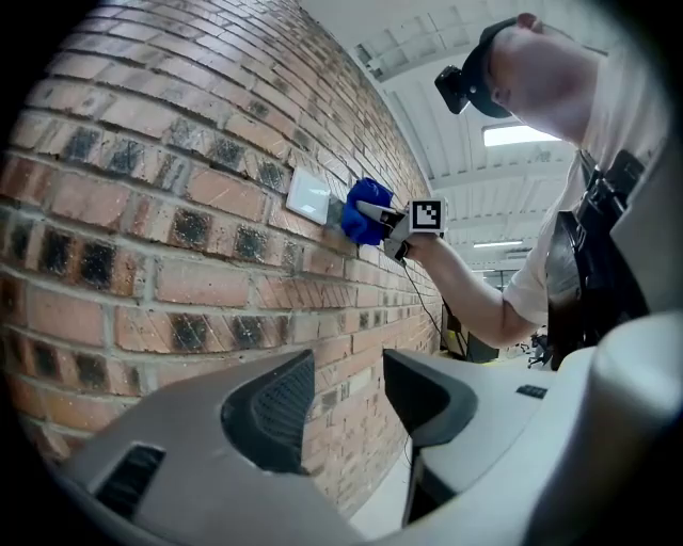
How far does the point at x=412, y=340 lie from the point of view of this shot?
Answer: 813 mm
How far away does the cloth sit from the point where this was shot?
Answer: 353 mm
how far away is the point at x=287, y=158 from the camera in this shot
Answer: 254 mm
